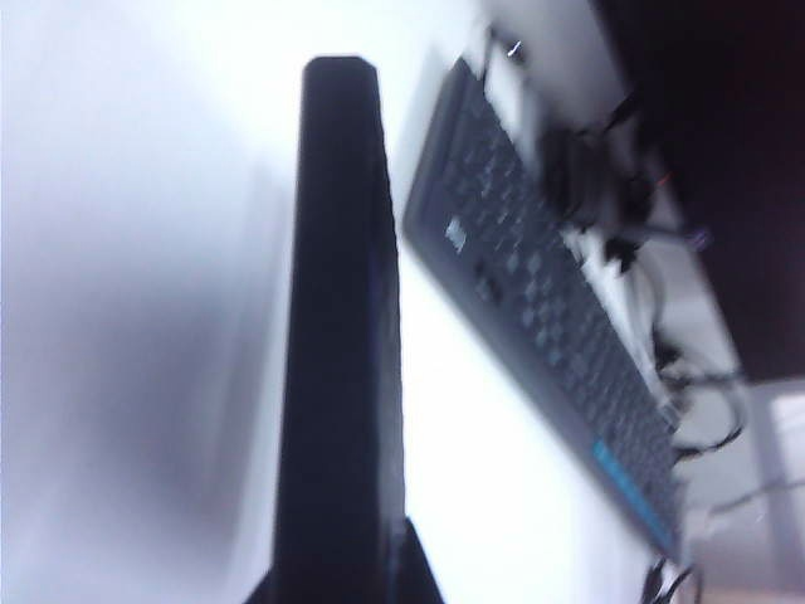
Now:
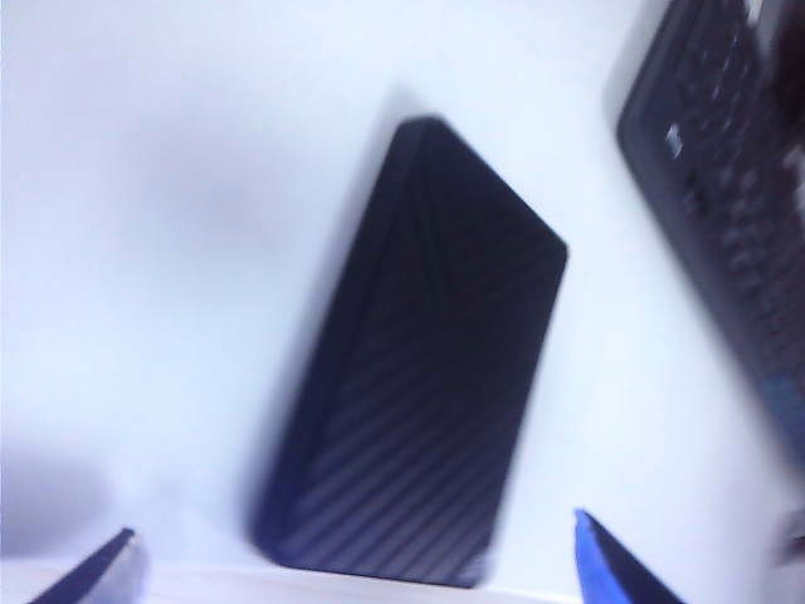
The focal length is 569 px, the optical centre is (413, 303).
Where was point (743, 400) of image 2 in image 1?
[580, 469]
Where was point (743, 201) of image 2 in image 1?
[534, 283]
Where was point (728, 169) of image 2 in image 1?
[514, 255]
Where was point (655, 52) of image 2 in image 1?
[424, 158]
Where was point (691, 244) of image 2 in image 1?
[494, 329]
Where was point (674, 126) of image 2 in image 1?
[455, 219]
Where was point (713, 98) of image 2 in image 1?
[485, 195]
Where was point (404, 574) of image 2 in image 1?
out of view
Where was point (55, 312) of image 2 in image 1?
out of view
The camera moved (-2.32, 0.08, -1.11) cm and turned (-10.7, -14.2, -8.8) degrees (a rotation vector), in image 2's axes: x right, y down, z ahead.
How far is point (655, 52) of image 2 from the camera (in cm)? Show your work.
Same point in image 1: (424, 158)
Lens distortion: small
With the camera's turn undone = (424, 158) rotated by (10.7, 14.2, 8.8) degrees = (609, 44)
Shift in x = 609 − 655 = -46 px
Pixels from centre = 609 − 413 = 196 px
Depth = (focal length × move right − pixels from centre × move ahead) / shift = (569 × (-2.32) − 196 × (-1.11)) / (-46) = (-1320.08 − (-217.56)) / (-46) = -1102.52 / (-46) = 24.0 cm
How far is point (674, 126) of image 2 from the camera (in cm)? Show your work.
Same point in image 1: (455, 219)
Lens distortion: small
With the camera's turn undone = (455, 219) rotated by (10.7, 14.2, 8.8) degrees = (631, 118)
Shift in x = 631 − 674 = -43 px
Pixels from centre = 631 − 413 = 218 px
Depth = (focal length × move right − pixels from centre × move ahead) / shift = (569 × (-2.32) − 218 × (-1.11)) / (-43) = (-1320.08 − (-241.98)) / (-43) = -1078.1 / (-43) = 25.1 cm
